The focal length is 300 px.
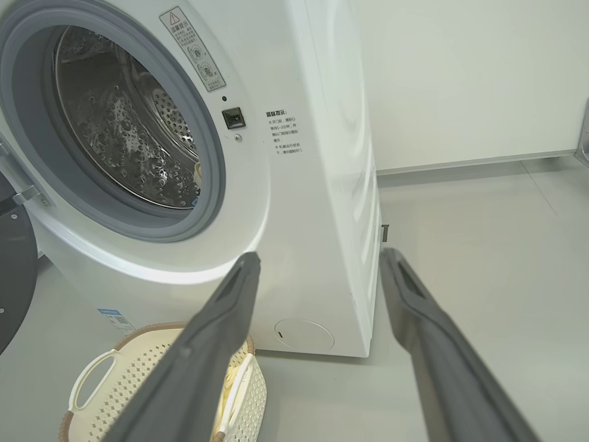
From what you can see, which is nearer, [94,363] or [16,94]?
[16,94]

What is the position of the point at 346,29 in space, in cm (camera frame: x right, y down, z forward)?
(6.7, -24.7, 37.7)

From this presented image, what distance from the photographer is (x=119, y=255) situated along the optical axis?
51.0 centimetres

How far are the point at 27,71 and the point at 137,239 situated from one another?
25.6 centimetres

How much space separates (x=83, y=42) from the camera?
0.441m

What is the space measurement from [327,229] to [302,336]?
0.752 ft

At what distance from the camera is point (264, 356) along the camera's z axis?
570 mm

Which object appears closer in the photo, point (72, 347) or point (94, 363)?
point (94, 363)

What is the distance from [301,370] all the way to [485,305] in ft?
1.176

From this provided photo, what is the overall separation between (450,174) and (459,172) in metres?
0.028

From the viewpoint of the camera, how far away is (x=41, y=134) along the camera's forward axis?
1.458 feet

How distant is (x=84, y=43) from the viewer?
447 mm

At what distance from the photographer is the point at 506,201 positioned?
729 millimetres

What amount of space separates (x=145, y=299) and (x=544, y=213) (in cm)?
88.3

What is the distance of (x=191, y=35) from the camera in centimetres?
28.7

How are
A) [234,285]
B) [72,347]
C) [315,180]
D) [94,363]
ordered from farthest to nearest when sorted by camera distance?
[72,347], [94,363], [315,180], [234,285]

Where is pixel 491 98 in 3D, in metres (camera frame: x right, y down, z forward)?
(0.472, -0.295, 0.673)

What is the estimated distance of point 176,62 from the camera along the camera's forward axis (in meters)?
0.311

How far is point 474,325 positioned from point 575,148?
59.2cm

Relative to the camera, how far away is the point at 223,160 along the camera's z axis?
1.190 feet

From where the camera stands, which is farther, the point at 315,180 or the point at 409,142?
the point at 409,142

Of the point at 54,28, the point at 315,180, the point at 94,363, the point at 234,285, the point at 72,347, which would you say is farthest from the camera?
the point at 72,347

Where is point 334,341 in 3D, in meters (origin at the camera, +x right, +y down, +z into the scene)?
(0.063, 0.191, 0.472)
